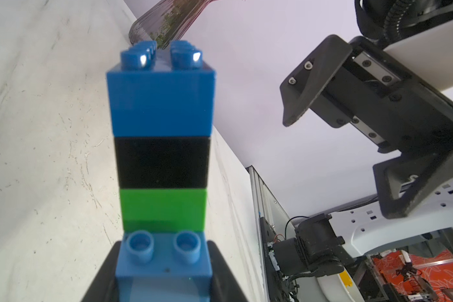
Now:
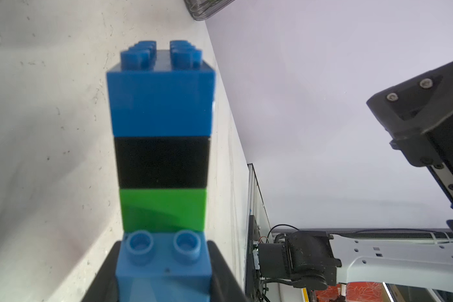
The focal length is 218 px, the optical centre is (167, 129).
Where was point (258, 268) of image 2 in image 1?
[277, 269]
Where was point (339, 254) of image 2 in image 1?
[339, 231]
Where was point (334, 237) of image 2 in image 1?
[332, 215]
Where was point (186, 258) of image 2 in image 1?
moved
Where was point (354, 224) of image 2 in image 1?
[369, 192]
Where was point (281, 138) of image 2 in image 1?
[269, 134]
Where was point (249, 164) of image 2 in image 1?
[248, 167]
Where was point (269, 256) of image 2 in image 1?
[285, 254]
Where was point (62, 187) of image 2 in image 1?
[50, 268]
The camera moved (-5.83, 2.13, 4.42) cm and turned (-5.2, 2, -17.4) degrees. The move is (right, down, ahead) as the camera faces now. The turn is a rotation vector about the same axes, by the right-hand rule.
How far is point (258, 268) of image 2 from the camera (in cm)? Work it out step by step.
In image 1: (277, 269)
Lens distortion: small, but non-square pixels can throw off triangulation
Estimated depth ≈ 46.4 cm
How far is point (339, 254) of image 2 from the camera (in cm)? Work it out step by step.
In image 1: (339, 231)
Lens distortion: small, but non-square pixels can throw off triangulation
Estimated depth ≈ 39.0 cm
